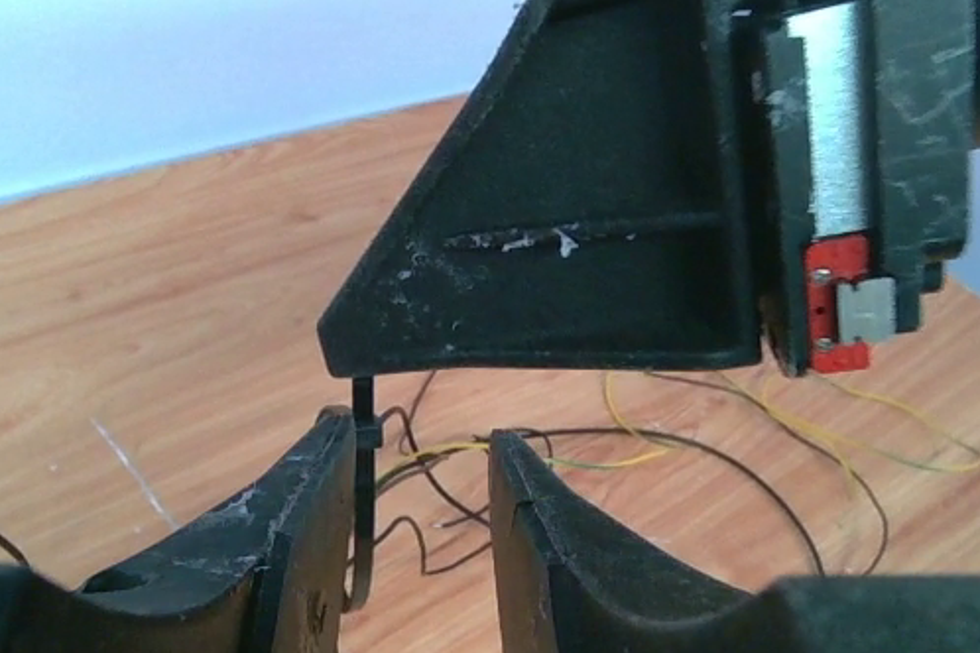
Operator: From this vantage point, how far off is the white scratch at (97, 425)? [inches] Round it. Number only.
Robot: 15
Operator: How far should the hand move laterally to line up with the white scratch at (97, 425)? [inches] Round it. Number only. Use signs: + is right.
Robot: -6
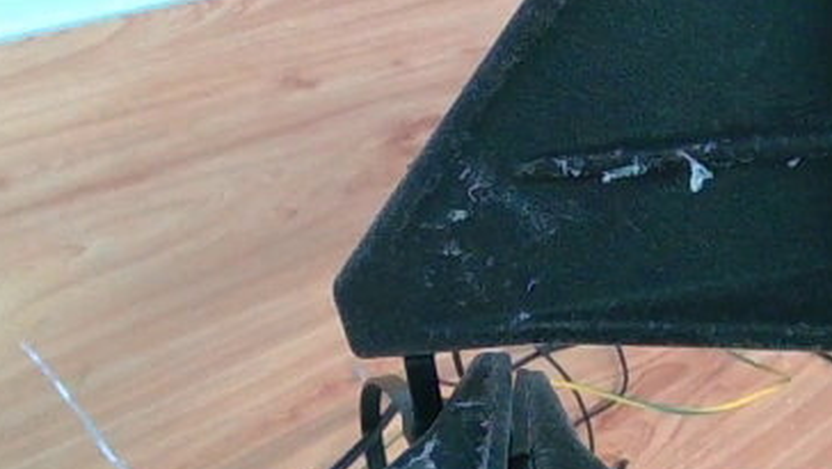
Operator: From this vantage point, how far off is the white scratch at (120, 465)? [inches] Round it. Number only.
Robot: 12
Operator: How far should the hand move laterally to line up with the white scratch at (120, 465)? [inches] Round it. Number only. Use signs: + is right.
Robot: -5
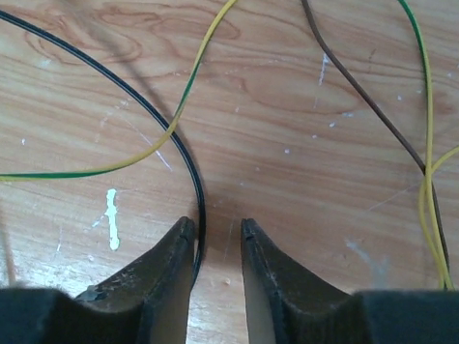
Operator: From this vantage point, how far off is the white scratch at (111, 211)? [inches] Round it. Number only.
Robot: 6
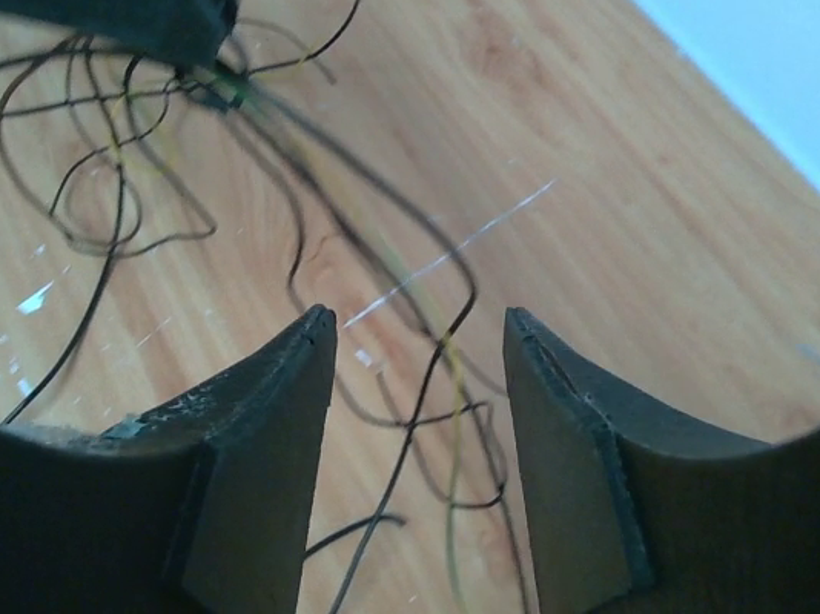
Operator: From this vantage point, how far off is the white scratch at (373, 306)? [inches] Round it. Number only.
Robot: 12
